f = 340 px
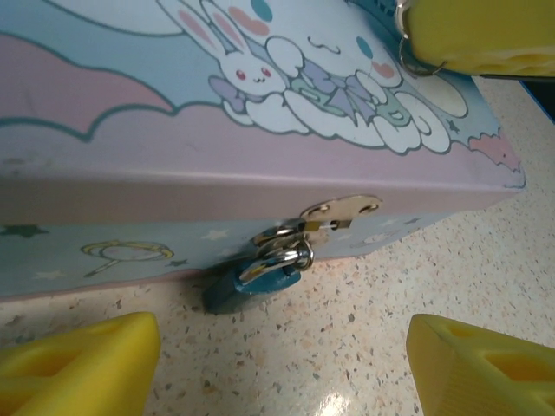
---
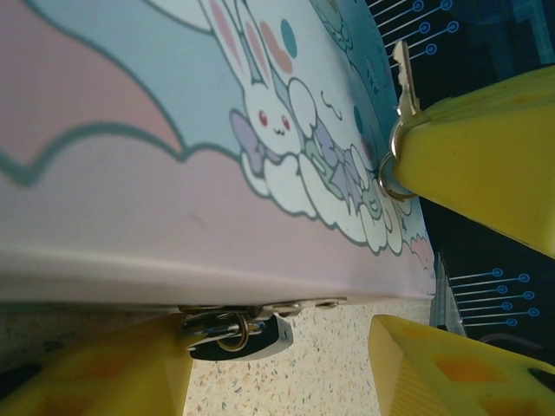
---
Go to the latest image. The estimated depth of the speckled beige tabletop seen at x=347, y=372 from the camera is 212 millimetres.
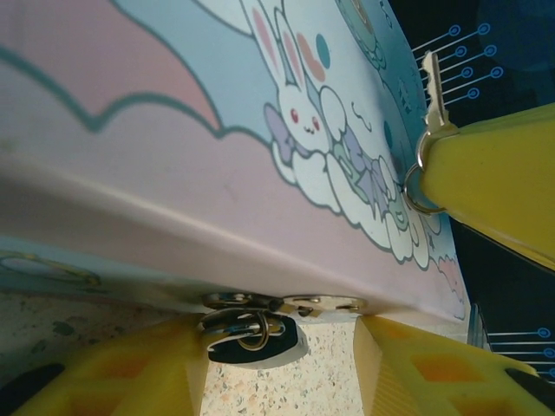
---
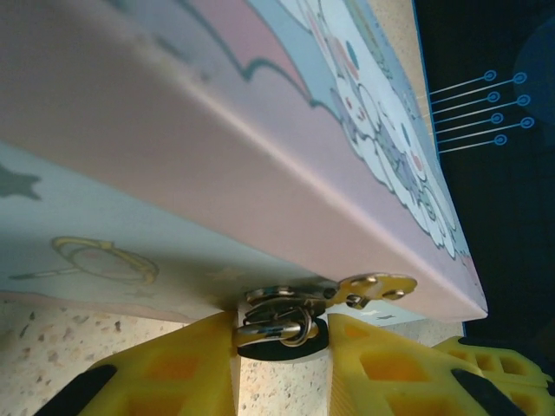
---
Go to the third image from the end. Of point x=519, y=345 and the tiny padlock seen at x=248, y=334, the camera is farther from point x=519, y=345.
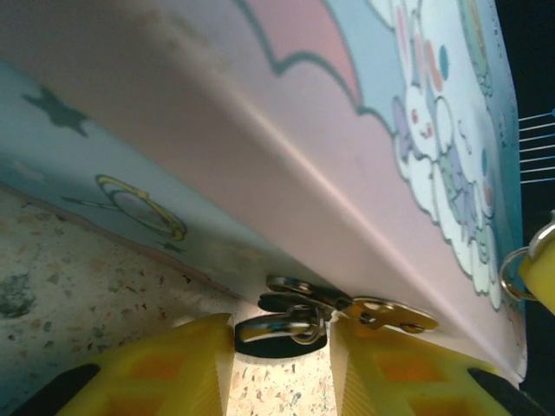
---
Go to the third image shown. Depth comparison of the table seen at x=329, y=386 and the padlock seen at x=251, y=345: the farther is the table.
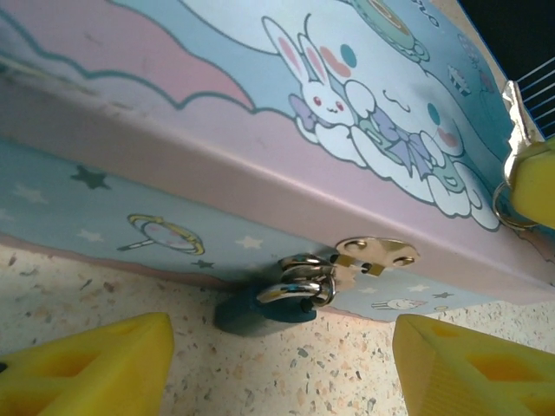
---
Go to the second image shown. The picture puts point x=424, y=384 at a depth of 60 millimetres.
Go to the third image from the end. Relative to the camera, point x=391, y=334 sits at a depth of 76 millimetres.
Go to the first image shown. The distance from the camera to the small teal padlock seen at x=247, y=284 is 102 millimetres.
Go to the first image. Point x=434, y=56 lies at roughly 96 millimetres from the camera.
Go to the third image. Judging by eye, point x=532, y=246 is 72 millimetres from the camera.
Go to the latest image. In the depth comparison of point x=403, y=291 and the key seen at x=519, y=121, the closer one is the key seen at x=519, y=121.
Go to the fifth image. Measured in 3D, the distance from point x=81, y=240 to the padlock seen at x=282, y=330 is 54 millimetres.
